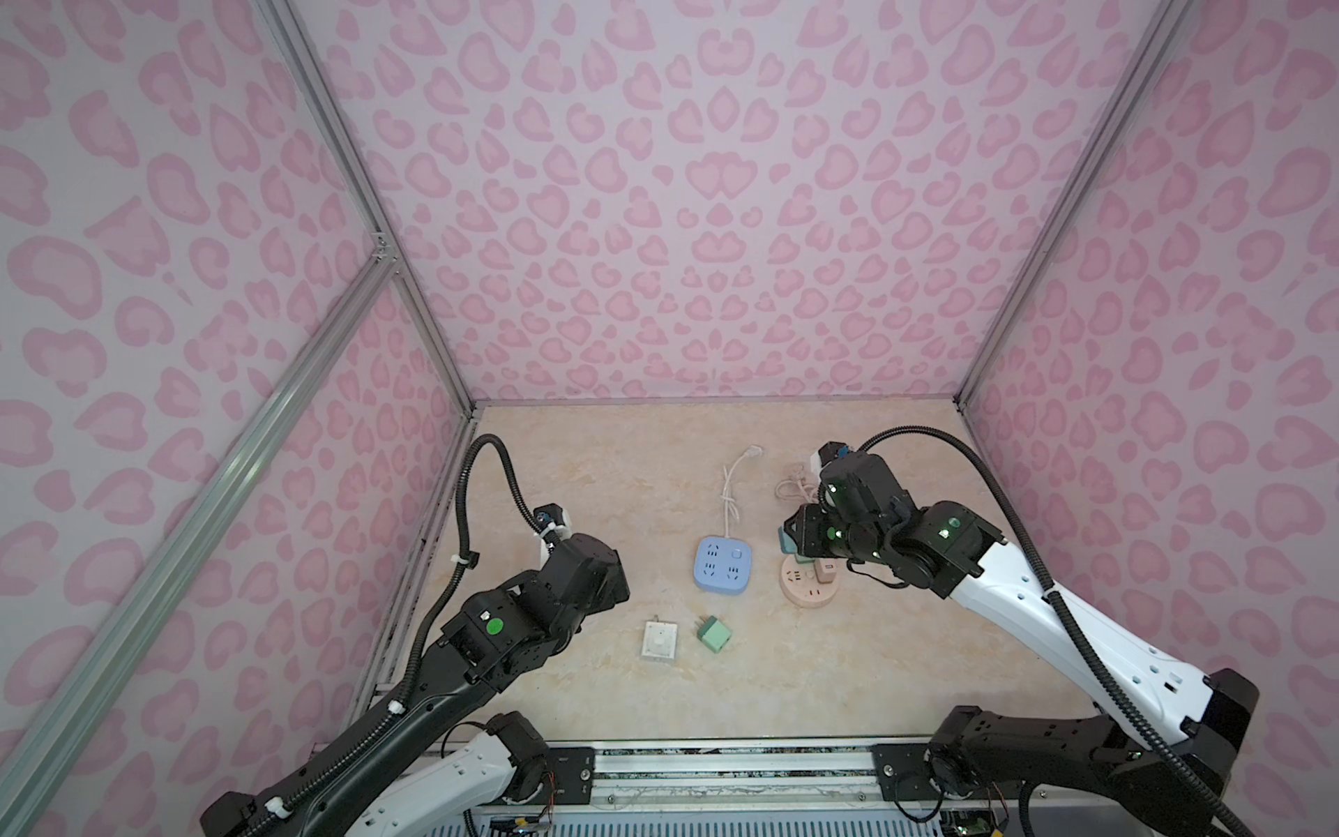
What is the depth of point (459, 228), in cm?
94.9
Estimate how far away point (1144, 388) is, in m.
0.791
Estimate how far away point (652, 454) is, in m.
1.134
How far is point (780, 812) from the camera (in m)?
0.723
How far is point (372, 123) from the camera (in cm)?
81.3
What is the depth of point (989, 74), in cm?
77.5
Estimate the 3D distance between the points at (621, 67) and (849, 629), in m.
0.957
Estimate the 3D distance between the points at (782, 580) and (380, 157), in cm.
97.8
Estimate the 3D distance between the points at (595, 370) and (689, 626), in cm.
61.4
